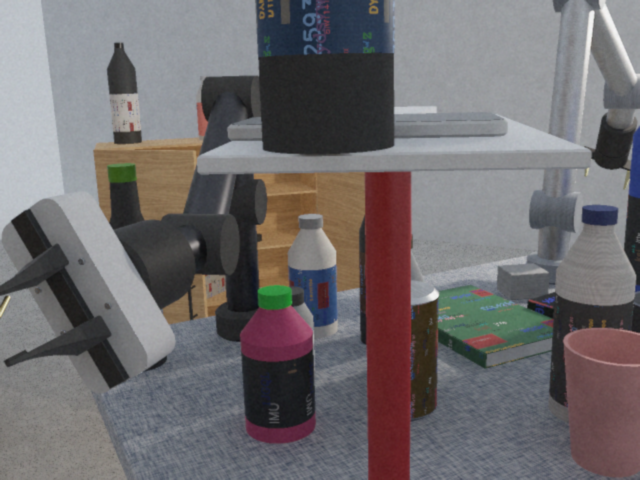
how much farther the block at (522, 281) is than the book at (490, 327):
5.6 in
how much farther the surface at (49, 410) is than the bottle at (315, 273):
57.3 in
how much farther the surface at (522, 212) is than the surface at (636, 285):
126.3 in
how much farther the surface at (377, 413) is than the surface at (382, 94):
5.6 in
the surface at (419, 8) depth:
161.6 in
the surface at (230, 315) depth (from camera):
32.6 in
